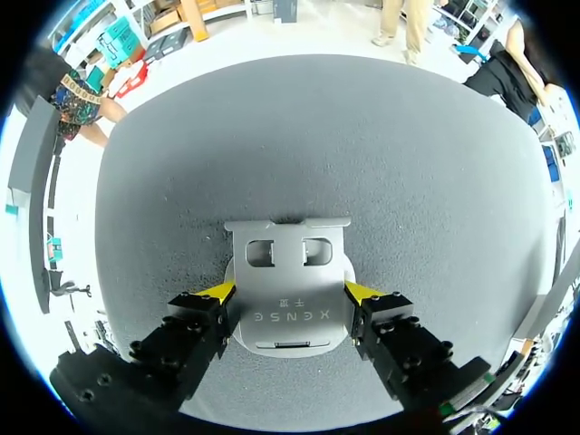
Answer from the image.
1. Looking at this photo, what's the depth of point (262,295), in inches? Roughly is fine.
roughly 4 inches
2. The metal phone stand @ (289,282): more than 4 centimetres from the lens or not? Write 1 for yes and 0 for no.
1
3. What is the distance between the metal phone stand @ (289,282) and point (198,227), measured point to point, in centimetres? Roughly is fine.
roughly 7 centimetres
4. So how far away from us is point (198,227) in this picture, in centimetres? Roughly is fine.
roughly 12 centimetres
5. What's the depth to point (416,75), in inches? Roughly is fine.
roughly 5 inches
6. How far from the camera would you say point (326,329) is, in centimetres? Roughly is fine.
roughly 9 centimetres
